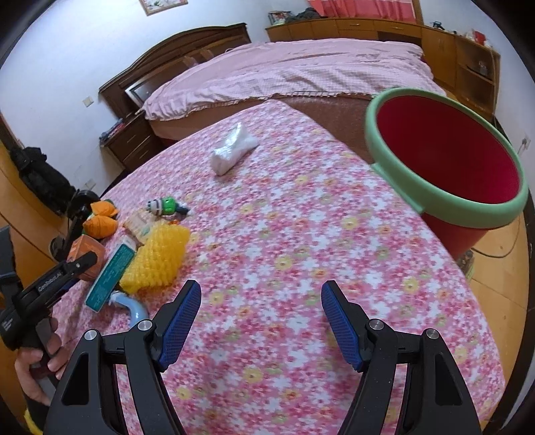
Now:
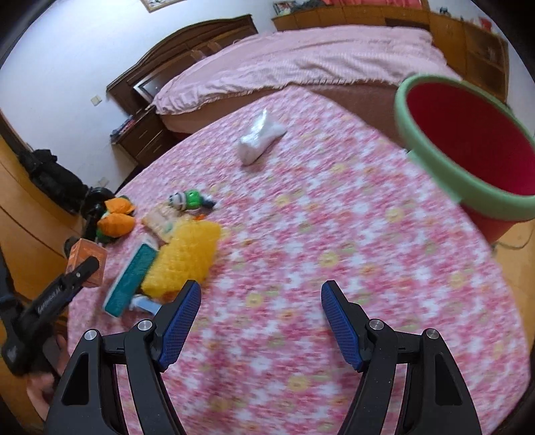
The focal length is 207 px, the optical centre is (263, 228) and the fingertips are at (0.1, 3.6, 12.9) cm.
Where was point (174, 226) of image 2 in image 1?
[150, 229]
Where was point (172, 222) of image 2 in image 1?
[149, 225]
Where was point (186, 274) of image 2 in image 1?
[157, 272]
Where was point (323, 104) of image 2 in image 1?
[298, 118]
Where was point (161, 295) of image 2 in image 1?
[136, 292]
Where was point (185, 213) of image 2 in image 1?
[161, 218]
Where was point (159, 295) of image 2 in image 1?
[135, 292]
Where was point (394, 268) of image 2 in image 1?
[344, 272]
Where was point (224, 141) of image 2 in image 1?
[202, 151]
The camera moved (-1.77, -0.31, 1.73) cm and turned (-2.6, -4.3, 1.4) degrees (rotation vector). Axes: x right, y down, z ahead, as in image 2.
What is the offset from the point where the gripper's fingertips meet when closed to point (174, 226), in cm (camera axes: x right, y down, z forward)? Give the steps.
In image 1: (150, 229)
Lens distortion: too large to triangulate
Depth by eye ≈ 19.1 cm
Right of the camera ≈ -8.8 cm
Down from the camera ≈ -0.3 cm
Offset = (right, down, depth) - fingertips = (-8.8, -0.3, 19.1) - (0.1, 3.6, 12.9) = (-8.9, -3.9, 6.2) cm
Would closing now pinch that exact spot? no
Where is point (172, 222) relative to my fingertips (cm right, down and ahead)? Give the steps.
In image 1: (149, 225)
Lens distortion: too large to triangulate
Depth by eye ≈ 19.6 cm
Right of the camera ≈ -9.2 cm
Down from the camera ≈ -0.7 cm
Offset = (right, down, depth) - fingertips = (-9.2, -0.7, 19.6) - (0.1, 3.6, 12.9) = (-9.3, -4.3, 6.7) cm
Would closing now pinch that exact spot? no
